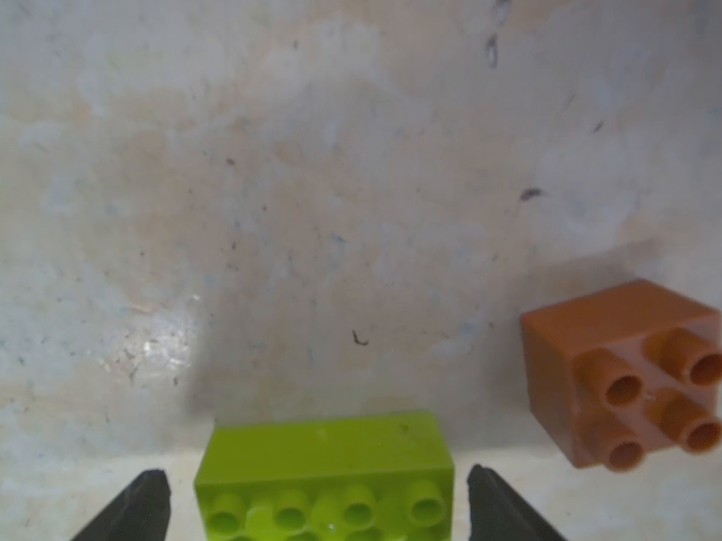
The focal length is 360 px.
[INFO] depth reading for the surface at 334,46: 2.8 inches.
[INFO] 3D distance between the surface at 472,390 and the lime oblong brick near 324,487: 1.8 inches.
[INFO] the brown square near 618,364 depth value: 3.2 inches.
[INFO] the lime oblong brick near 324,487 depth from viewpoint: 3.4 inches.
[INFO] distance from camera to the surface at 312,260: 3.4 inches.
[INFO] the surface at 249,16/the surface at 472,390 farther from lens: The surface at 472,390.
